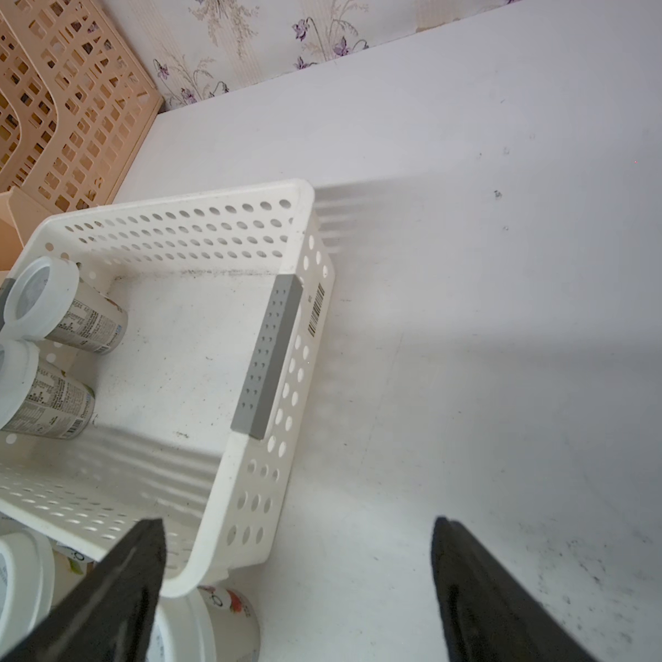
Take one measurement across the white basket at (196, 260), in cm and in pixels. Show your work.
Physical size ~ 22.0 cm
Edge pixels: (66, 544), (250, 187)
Size in pixels = sqrt((250 - 66)**2 + (544 - 187)**2) = 402 px
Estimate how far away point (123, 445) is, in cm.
30.5
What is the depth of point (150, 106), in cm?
54.8
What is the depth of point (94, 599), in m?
0.07
